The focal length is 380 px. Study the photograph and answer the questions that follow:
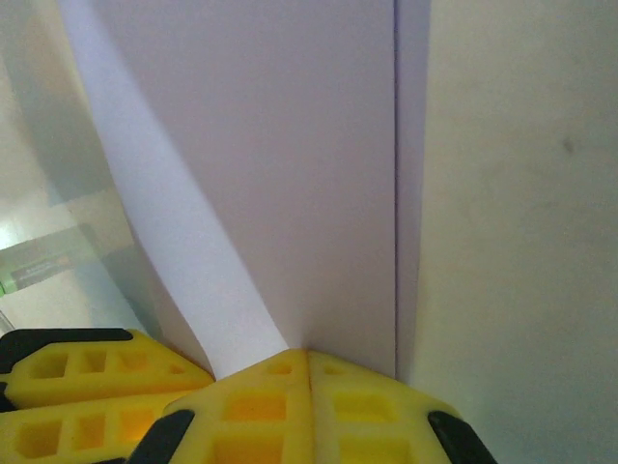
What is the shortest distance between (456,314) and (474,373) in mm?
12

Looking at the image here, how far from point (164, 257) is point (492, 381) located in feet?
0.320

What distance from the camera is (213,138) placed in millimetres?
82

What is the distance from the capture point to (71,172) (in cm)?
14.5

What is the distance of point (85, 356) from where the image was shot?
0.128 m

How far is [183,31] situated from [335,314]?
6.5cm

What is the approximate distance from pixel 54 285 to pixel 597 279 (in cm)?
28.3

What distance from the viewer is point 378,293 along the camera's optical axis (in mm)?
69

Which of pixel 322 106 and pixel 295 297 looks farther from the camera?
pixel 295 297

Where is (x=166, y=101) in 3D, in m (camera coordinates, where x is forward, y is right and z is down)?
(0.088, -0.033, -0.030)

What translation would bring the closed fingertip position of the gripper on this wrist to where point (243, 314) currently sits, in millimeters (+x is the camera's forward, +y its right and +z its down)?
(9, -19, -11)

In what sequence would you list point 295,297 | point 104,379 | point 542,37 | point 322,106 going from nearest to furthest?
1. point 542,37
2. point 322,106
3. point 295,297
4. point 104,379

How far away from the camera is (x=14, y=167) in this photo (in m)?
0.196

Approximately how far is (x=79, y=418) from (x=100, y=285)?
85 mm

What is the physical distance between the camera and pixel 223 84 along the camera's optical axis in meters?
0.073

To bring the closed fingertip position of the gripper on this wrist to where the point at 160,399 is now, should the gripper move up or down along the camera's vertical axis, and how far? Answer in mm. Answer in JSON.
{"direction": "down", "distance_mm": 19}

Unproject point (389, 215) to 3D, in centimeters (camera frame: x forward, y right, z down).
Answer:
(6.1, 1.3, -0.3)

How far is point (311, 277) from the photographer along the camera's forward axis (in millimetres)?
79

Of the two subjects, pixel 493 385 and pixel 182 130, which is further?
pixel 182 130

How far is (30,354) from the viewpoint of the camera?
0.398 feet

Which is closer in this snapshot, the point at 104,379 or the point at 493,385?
the point at 493,385

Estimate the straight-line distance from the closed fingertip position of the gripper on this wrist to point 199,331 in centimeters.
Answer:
5.0

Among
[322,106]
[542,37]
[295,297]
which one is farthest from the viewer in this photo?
[295,297]

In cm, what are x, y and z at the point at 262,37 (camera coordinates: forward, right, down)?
(6.3, -0.8, -3.3)

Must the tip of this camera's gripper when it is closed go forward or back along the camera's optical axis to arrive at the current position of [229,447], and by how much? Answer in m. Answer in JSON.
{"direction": "back", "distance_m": 0.034}

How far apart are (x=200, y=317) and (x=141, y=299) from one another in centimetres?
4.3

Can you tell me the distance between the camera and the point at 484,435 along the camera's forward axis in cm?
6.7
